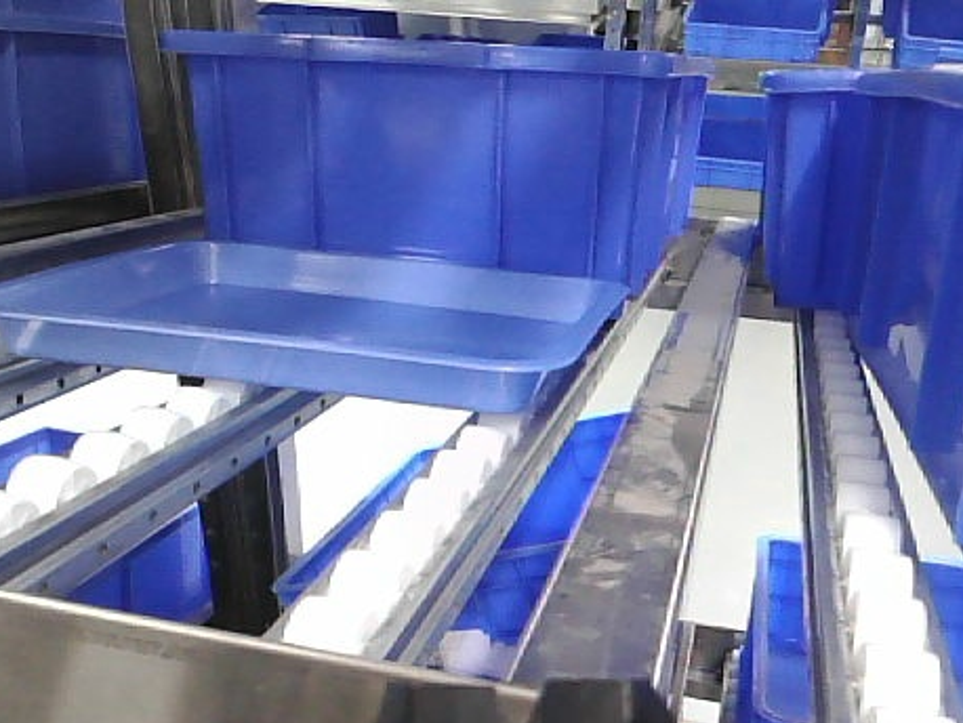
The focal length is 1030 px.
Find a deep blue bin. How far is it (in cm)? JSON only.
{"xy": [398, 148], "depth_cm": 71.1}
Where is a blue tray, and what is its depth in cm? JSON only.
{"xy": [413, 331], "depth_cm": 65.1}
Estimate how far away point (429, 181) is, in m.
0.715
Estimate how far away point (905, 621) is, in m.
0.324
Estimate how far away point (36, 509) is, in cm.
40.0
